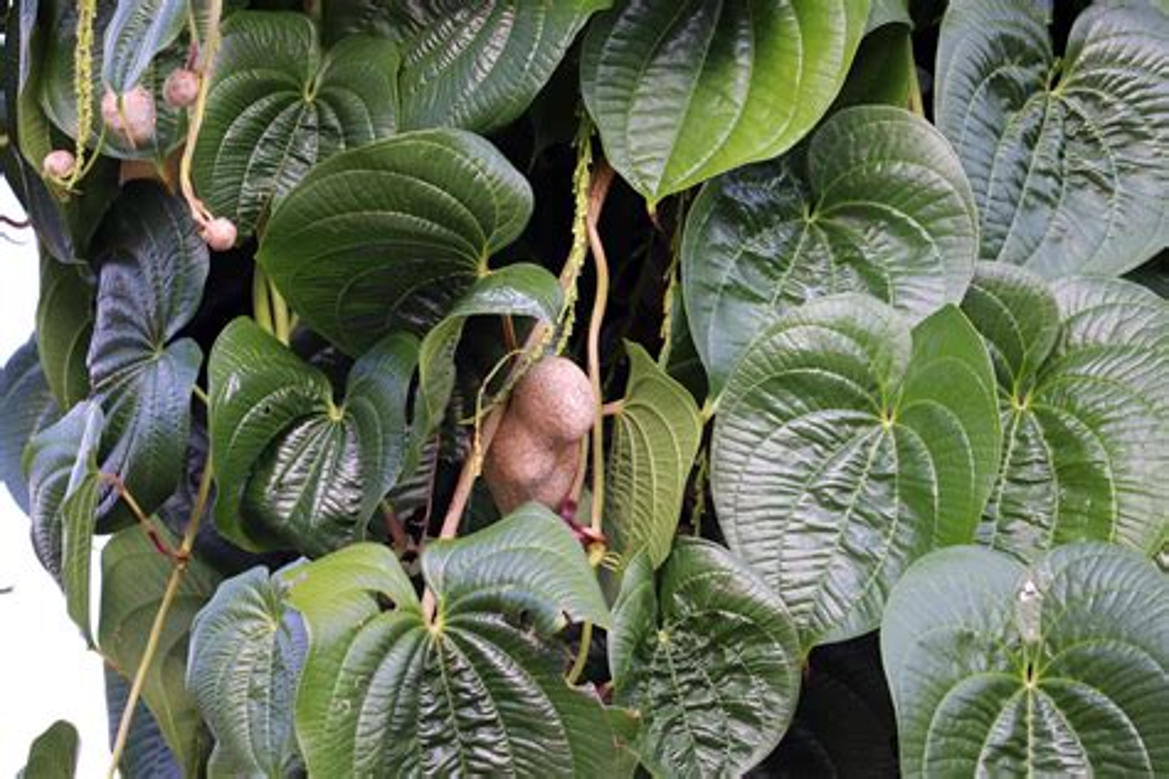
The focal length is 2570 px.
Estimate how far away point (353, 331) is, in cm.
131.2
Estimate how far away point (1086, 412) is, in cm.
127.6
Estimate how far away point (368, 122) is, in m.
1.329
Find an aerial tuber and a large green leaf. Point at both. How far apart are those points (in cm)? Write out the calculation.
Aerial tuber: pixel (541, 437), depth ≈ 126.7 cm
Large green leaf: pixel (852, 454), depth ≈ 126.0 cm
Difference across the image ≈ 15.3 cm
Depth difference = 126.7 - 126.0 = 0.7 cm
Straight-line distance = sqrt(difference across the image^2 + depth difference^2) = sqrt(15.3^2 + 0.7^2) = 15.3 cm
